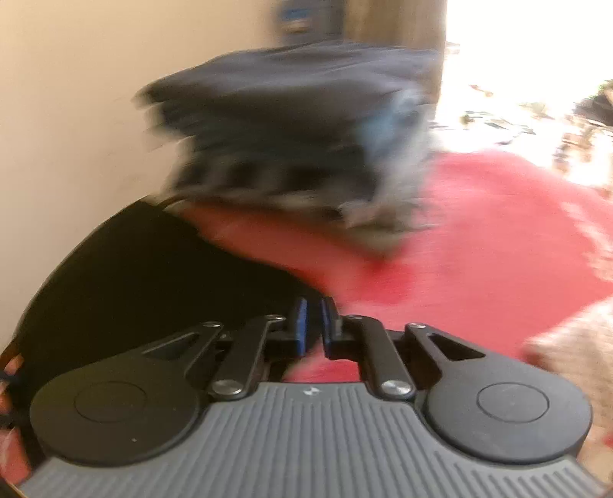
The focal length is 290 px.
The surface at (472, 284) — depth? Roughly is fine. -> 23 cm.
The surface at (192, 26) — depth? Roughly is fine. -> 77 cm.
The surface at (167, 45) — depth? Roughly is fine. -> 73 cm.
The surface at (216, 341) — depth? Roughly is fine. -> 8 cm.
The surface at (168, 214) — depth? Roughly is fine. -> 26 cm.
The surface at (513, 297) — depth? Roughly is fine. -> 21 cm.
